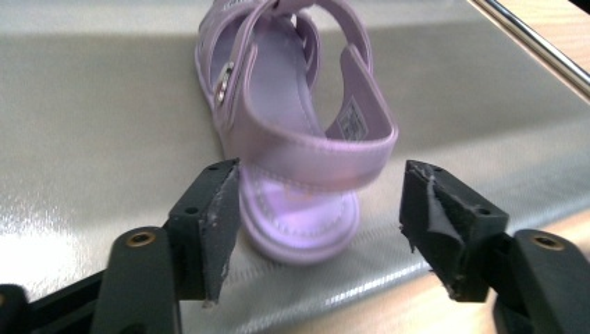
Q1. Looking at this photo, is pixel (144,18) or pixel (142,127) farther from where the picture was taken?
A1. pixel (144,18)

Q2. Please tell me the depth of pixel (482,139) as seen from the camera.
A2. 19.6 centimeters

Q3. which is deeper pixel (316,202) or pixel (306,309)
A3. pixel (316,202)

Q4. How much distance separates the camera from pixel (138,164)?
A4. 14.1 centimeters

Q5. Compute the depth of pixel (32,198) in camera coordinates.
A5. 12.4 centimeters

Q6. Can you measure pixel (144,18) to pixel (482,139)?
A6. 24.0 centimeters

